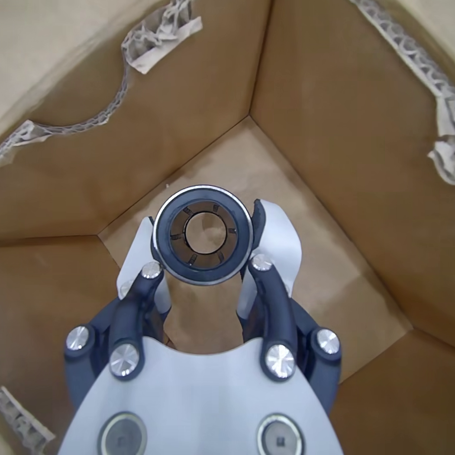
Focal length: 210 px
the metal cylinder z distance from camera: 100 mm
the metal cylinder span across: 47 mm
